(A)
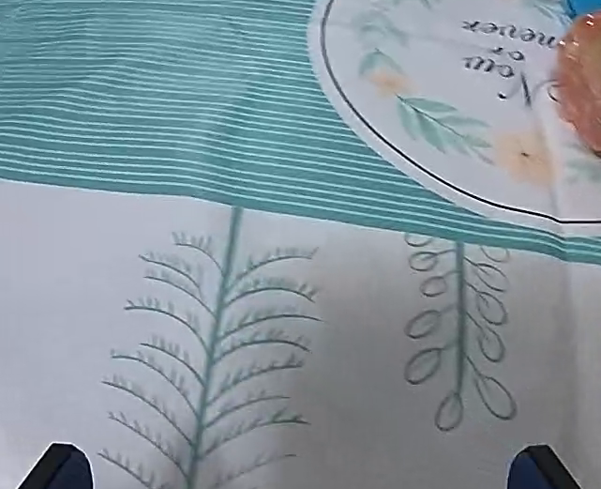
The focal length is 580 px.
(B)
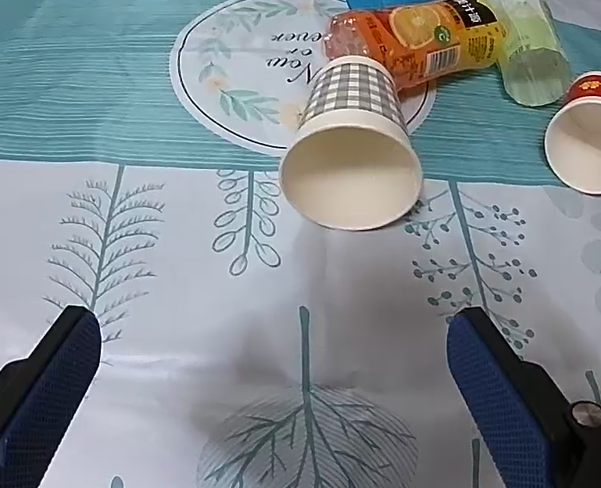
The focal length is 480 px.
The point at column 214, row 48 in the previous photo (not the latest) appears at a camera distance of 25.1 cm.
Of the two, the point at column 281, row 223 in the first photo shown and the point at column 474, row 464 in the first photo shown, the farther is the point at column 281, row 223 in the first photo shown.
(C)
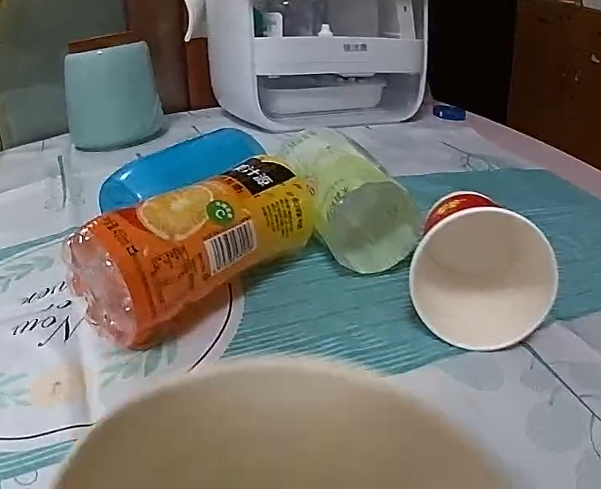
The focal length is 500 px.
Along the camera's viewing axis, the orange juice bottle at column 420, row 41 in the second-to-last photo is 28.4 cm out.
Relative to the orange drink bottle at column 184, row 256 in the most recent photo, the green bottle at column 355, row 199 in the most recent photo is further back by 4.4 cm.
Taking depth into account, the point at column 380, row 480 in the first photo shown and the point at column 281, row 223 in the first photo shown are 9.3 cm apart.
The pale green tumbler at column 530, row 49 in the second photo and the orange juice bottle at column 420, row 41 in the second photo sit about 8.7 cm from each other.
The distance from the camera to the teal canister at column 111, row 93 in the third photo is 51.8 cm.
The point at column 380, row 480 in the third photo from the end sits 15.7 cm from the camera.
